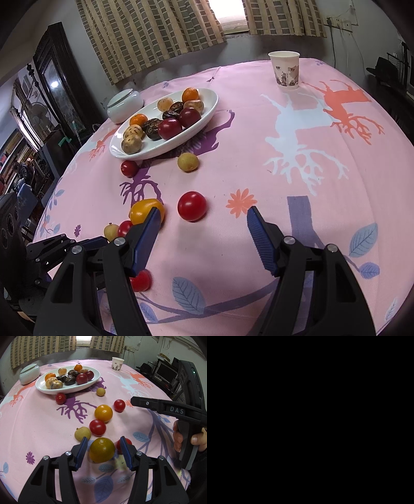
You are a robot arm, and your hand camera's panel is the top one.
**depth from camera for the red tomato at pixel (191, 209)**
Maybe 15.6 centimetres.

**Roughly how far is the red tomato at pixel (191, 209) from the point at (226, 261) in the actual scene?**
It comes to 6.2 centimetres.

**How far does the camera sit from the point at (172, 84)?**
That's 54.0 centimetres.

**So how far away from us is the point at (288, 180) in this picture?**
About 16.0 centimetres.

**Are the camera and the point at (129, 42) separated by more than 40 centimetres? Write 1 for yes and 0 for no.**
1

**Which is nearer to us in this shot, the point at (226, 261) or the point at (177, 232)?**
Going with the point at (226, 261).

